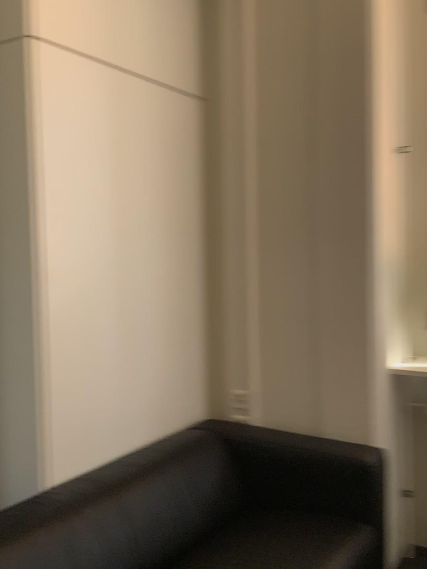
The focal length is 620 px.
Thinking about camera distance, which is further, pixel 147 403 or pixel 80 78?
pixel 147 403

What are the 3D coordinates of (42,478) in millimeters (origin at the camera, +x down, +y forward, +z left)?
(661, 2117, 580)

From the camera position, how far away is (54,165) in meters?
2.11

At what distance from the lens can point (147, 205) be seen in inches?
100

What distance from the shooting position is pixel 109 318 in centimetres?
236

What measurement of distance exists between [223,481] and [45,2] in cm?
190

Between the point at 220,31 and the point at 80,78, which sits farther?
the point at 220,31

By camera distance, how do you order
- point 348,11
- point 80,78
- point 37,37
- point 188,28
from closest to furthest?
1. point 37,37
2. point 80,78
3. point 348,11
4. point 188,28

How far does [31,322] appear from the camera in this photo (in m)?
2.07

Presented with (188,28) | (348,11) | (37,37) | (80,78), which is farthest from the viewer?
(188,28)

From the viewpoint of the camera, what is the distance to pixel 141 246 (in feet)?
8.28

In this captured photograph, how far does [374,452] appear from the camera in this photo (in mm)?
2365

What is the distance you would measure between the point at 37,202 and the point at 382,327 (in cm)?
148

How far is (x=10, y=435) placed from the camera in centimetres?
215

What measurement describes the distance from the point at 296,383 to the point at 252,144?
1095mm

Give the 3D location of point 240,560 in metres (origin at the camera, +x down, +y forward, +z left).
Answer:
(0.89, 2.02, -0.09)

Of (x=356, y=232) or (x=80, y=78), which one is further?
(x=356, y=232)

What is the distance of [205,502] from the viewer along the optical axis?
237cm

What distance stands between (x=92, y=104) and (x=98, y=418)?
116cm

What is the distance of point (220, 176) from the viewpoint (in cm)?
288

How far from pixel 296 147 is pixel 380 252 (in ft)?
1.95

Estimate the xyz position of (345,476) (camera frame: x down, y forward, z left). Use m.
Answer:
(0.72, 2.35, -0.50)

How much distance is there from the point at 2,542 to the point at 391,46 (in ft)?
7.90
